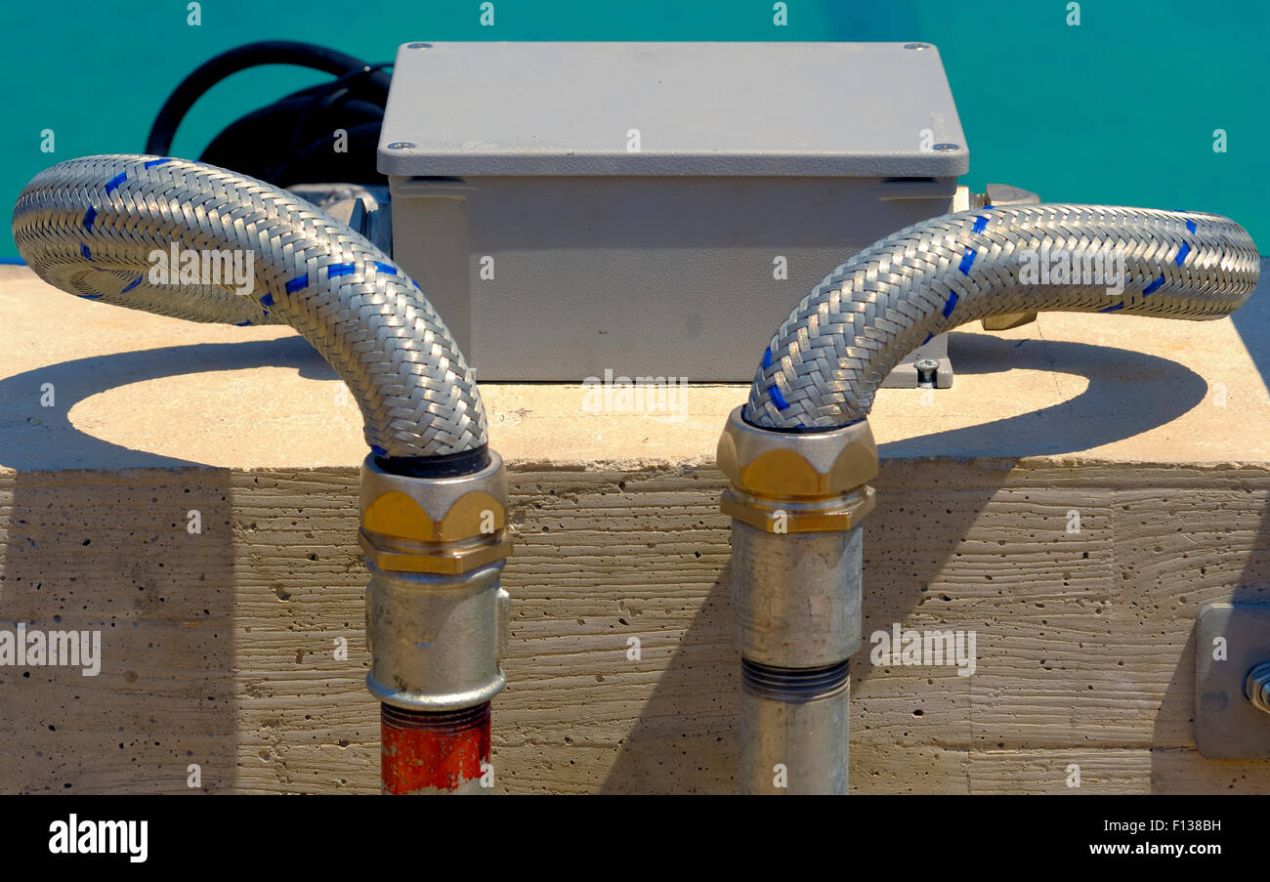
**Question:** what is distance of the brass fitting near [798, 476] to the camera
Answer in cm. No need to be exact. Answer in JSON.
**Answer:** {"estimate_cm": 72}

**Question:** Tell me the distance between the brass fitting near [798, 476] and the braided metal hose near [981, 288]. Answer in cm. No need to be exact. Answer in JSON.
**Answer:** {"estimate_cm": 9}

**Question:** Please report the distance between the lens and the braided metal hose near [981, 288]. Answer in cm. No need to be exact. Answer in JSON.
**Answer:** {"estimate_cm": 75}

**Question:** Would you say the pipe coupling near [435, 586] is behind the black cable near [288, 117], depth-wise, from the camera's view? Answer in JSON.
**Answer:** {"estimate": false}

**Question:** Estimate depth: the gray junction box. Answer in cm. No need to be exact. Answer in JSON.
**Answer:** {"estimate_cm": 86}

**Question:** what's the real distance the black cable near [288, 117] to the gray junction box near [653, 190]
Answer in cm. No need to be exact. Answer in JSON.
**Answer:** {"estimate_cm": 38}

